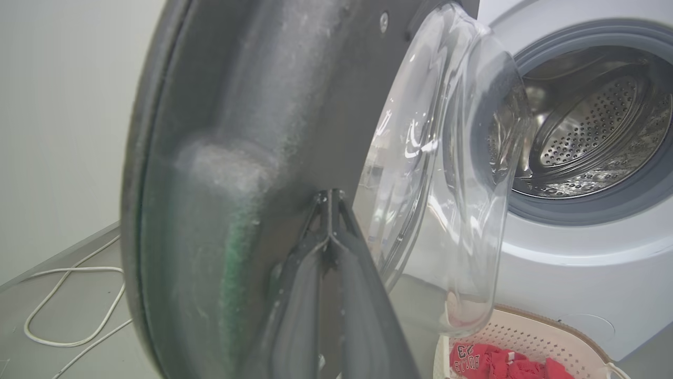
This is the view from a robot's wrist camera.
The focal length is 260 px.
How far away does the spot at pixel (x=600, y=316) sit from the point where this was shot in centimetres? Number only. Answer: 50.3
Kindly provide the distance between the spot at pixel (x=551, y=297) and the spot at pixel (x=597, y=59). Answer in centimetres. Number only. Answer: 58.4
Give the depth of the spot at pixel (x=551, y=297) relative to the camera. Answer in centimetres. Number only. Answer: 52.9
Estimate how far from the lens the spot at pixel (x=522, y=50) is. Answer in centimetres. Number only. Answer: 39.5
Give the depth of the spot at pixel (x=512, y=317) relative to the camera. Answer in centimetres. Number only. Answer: 51.1
